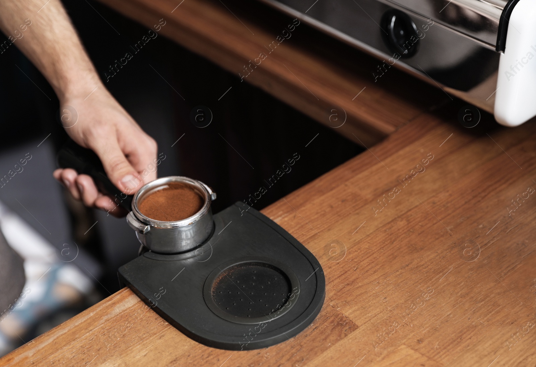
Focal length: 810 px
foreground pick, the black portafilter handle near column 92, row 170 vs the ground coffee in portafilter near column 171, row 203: The ground coffee in portafilter
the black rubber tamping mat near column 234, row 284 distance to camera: 672 millimeters
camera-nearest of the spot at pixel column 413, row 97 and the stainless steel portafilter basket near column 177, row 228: The stainless steel portafilter basket near column 177, row 228
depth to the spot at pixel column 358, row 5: 788 millimeters
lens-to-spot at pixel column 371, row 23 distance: 791 millimeters
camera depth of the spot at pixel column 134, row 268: 683 millimeters
